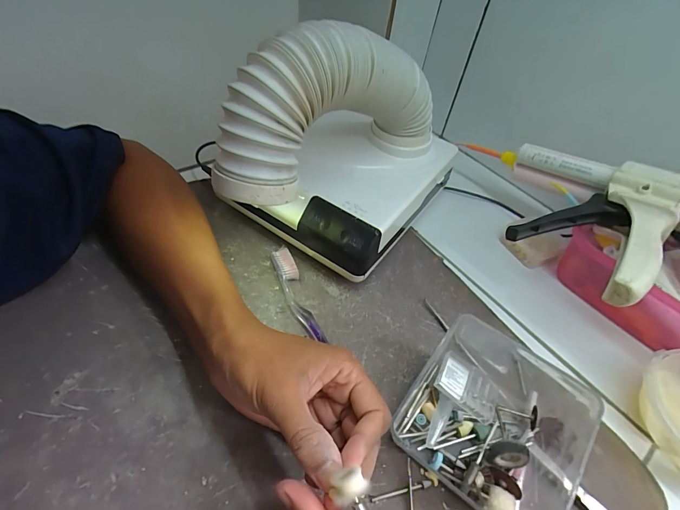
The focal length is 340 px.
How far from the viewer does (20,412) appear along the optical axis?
0.773ft

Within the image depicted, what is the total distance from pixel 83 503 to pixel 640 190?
47.3 centimetres

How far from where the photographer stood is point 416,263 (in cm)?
36.2

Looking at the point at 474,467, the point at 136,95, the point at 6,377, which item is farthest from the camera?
the point at 136,95

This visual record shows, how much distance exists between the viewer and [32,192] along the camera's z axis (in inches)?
9.56

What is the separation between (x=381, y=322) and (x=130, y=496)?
21.6 cm

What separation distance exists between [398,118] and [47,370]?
1.156ft

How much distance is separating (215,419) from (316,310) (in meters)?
0.117

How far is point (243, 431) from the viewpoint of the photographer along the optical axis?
245 millimetres

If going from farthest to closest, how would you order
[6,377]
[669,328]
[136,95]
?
[136,95]
[669,328]
[6,377]

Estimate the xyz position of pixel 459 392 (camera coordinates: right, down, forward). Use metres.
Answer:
(0.086, 0.098, 0.245)

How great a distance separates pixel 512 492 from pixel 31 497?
29.6 centimetres

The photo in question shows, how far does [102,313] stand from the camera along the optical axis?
289 mm

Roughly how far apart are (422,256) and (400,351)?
118 mm

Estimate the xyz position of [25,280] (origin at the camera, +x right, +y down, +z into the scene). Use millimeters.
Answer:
(-238, 19, 260)

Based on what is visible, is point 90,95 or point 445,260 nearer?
point 445,260

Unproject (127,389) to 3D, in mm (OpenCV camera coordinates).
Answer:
(-158, 100, 254)

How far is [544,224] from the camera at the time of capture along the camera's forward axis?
310 mm

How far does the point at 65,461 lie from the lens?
0.222 metres

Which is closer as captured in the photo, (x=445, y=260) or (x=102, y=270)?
(x=102, y=270)

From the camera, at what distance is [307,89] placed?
0.747 ft

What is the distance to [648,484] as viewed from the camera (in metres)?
0.247

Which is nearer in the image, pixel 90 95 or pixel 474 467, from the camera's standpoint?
pixel 474 467
